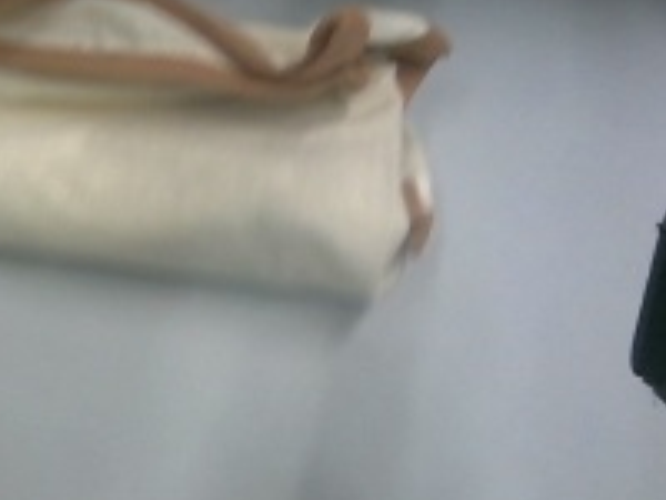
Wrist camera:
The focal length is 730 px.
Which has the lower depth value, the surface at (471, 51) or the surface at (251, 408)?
the surface at (251, 408)
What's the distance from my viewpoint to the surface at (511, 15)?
0.258m
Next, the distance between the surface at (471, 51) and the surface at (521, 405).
0.121m
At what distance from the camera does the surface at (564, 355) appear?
0.189m
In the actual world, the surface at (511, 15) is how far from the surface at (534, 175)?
0.071m
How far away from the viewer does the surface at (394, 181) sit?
0.169m
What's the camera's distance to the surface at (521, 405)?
0.180m
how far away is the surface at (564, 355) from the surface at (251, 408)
0.078m
